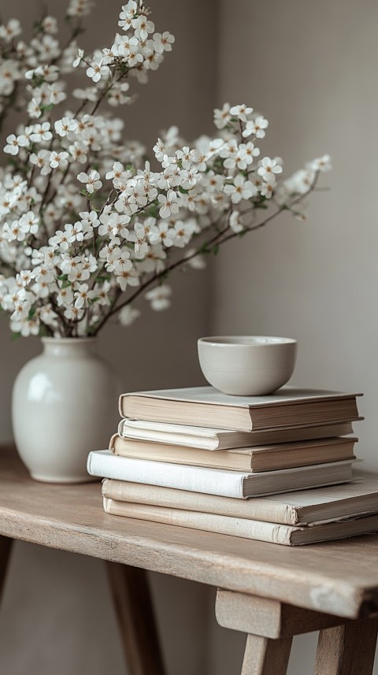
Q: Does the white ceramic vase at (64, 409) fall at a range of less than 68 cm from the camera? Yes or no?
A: No
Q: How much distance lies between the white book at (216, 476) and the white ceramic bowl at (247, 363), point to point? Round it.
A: It's about 12 cm.
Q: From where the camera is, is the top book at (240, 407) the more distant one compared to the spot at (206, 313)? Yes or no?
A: No
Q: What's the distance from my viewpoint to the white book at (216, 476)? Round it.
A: Estimated at 128 cm.
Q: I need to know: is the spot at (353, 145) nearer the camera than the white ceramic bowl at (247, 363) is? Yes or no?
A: No
